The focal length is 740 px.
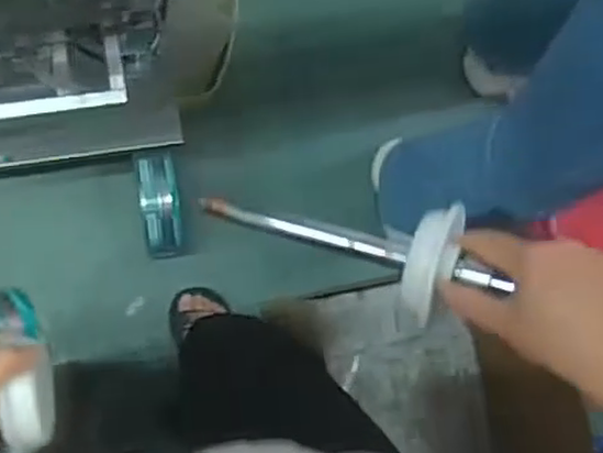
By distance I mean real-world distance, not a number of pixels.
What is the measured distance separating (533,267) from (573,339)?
0.049 metres

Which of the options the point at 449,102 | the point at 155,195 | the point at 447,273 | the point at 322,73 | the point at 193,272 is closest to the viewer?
the point at 447,273

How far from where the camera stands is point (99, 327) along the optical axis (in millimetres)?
1293

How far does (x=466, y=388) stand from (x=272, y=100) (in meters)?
0.820

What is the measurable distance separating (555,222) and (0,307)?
0.923 meters

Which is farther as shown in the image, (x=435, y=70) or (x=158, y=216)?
(x=435, y=70)

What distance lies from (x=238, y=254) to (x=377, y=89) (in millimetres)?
539

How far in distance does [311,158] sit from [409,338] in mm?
640

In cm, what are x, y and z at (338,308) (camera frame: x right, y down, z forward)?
(5.7, 12.8, 116.0)

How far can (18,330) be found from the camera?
0.529m

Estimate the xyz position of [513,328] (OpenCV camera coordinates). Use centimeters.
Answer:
(12.6, 6.1, 45.8)

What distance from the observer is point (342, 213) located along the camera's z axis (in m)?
1.709

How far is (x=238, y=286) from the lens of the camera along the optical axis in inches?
52.06

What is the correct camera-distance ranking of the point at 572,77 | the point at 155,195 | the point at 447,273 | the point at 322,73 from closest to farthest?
the point at 447,273
the point at 572,77
the point at 155,195
the point at 322,73

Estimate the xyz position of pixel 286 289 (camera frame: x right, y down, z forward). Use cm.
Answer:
(-2.9, 11.3, 132.1)

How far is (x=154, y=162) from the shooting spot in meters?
1.176

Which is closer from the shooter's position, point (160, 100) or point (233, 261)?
point (160, 100)

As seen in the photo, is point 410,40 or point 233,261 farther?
point 410,40

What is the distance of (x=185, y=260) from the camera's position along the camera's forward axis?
1.311 metres

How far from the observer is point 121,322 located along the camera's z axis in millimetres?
1298

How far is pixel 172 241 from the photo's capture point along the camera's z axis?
3.972 feet

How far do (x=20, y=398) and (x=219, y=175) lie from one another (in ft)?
4.398

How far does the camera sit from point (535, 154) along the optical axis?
90.7 cm
